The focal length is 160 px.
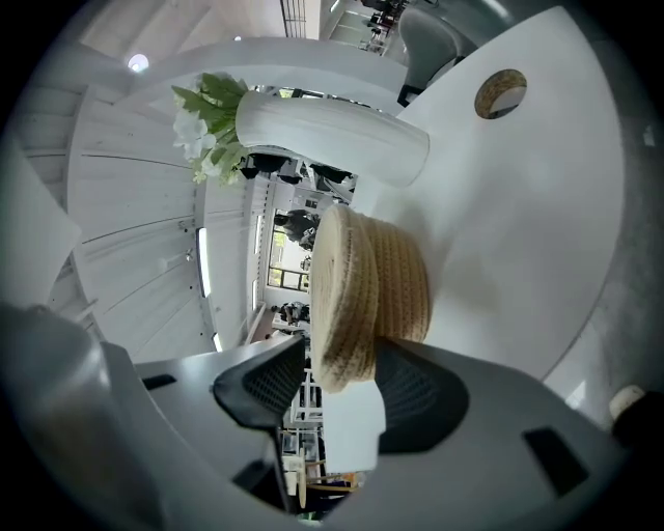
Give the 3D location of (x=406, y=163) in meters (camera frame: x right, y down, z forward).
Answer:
(0.082, -0.119, 0.161)

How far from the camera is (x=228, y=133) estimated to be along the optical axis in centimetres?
13.7

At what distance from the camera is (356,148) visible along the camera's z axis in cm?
15.7

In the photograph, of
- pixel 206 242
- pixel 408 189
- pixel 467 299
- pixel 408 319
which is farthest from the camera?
pixel 206 242

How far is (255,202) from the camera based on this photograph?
12.825 ft

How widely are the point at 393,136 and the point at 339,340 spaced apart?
0.210m

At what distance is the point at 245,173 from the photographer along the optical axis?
137.7 cm

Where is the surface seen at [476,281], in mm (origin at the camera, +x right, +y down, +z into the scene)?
(97, 13, 88)

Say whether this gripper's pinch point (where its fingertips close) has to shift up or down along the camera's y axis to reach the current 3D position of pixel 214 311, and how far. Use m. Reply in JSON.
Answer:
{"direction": "down", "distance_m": 0.974}

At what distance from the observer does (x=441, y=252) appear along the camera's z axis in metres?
0.126

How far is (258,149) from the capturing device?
2.550 feet

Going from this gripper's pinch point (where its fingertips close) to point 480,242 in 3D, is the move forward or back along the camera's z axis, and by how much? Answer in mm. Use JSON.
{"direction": "back", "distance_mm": 19}

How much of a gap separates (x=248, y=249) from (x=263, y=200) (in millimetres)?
1430

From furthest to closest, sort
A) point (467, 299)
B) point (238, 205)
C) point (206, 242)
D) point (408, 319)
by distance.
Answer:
point (238, 205) → point (206, 242) → point (408, 319) → point (467, 299)

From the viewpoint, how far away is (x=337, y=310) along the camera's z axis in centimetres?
9.8

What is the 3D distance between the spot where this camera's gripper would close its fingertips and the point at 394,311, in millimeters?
57

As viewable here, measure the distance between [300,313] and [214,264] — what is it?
2355 millimetres

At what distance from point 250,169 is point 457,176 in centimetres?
182.5

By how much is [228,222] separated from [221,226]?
31.2 centimetres

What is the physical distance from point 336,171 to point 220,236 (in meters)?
3.233

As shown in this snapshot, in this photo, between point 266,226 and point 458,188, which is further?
point 266,226

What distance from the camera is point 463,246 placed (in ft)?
0.339

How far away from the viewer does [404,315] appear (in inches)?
4.75

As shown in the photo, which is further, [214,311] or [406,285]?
[214,311]

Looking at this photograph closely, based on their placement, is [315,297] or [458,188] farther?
[315,297]

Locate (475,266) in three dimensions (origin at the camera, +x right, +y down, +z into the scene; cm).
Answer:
(9.8, 0.2, 9.0)

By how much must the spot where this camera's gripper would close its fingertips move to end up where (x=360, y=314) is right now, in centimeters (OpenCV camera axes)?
(2.2, -1.9, -0.7)
